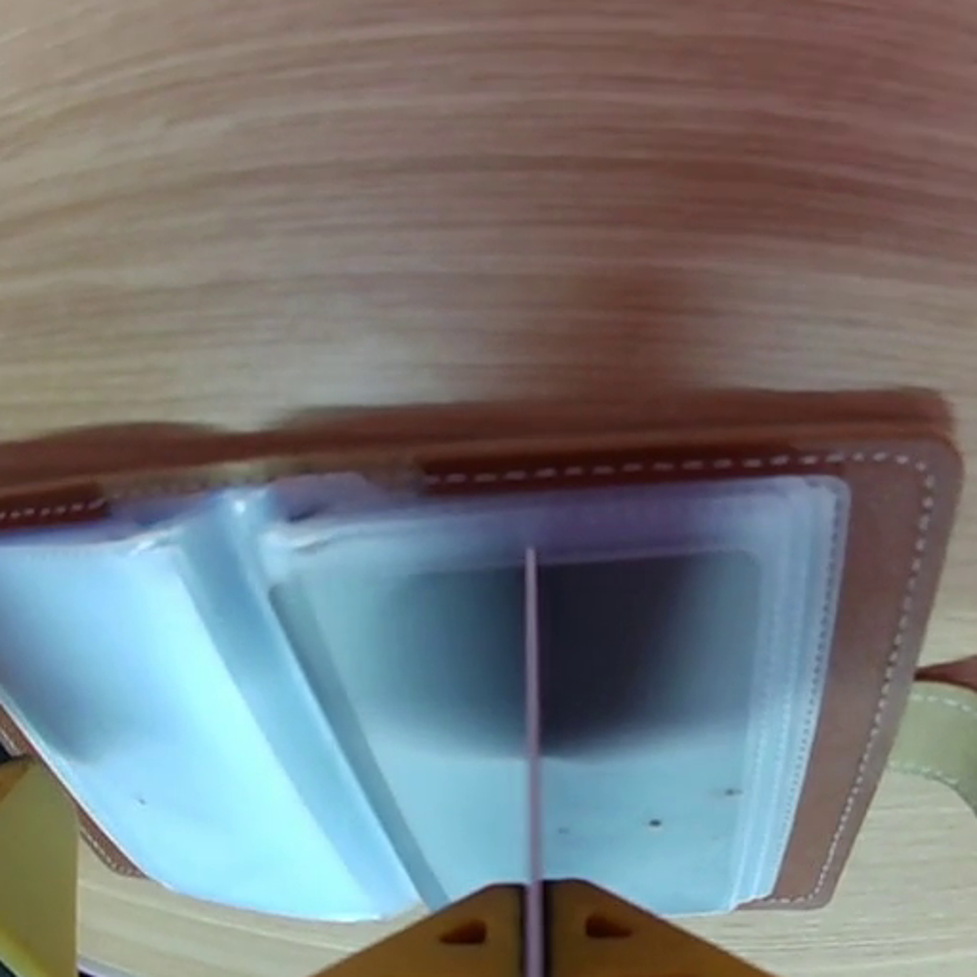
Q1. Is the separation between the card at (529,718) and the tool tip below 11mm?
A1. no

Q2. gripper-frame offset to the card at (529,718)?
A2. left by 2mm; up by 20mm; forward by 15mm

